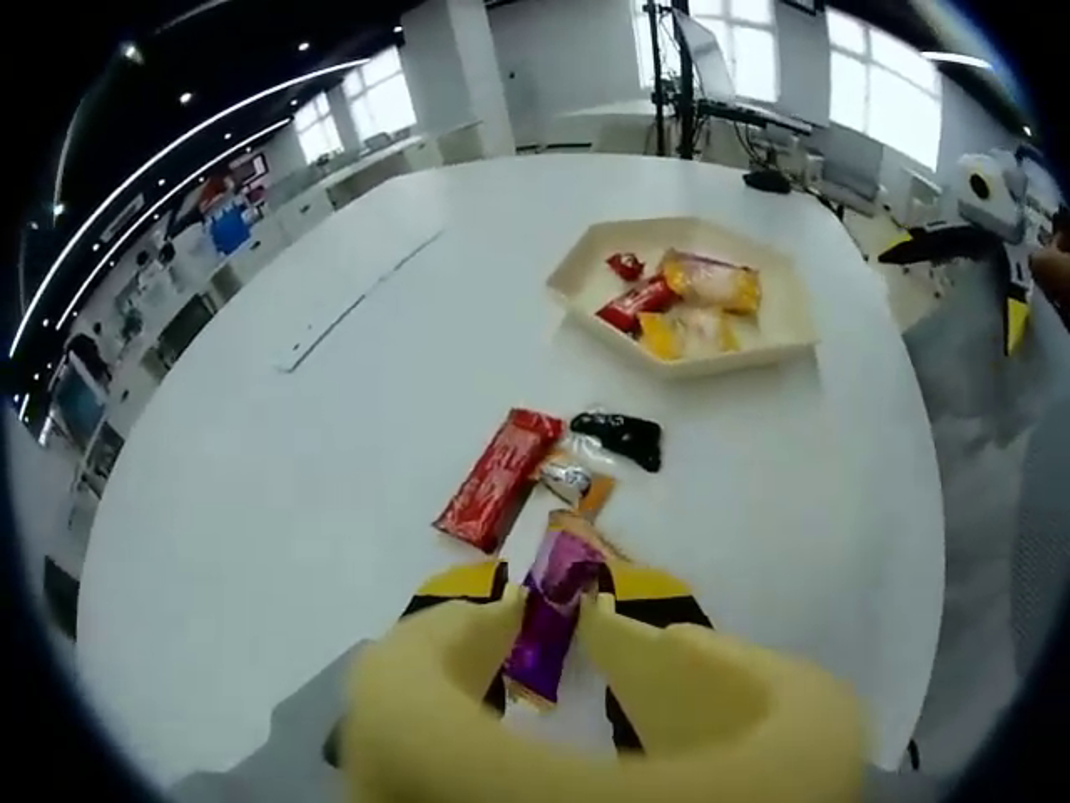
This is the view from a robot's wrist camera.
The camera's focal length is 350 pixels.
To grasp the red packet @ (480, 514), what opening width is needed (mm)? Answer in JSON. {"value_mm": 31}
